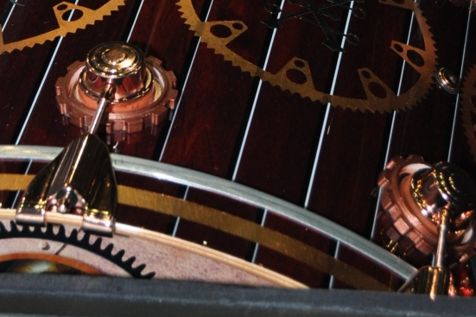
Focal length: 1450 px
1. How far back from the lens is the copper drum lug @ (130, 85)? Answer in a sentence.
The copper drum lug @ (130, 85) has a depth from the camera of 78.4 centimetres.
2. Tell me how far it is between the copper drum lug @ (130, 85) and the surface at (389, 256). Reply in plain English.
Straight-line distance, the copper drum lug @ (130, 85) to the surface at (389, 256): 16.5 centimetres.
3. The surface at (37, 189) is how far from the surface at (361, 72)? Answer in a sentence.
In the real scene, the surface at (361, 72) and the surface at (37, 189) are separated by 20.7 centimetres, point to point.
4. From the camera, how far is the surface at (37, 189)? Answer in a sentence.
Looking through the camera, the surface at (37, 189) is about 75.3 centimetres away.
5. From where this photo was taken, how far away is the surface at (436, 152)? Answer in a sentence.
Looking through the camera, the surface at (436, 152) is about 82.5 centimetres away.
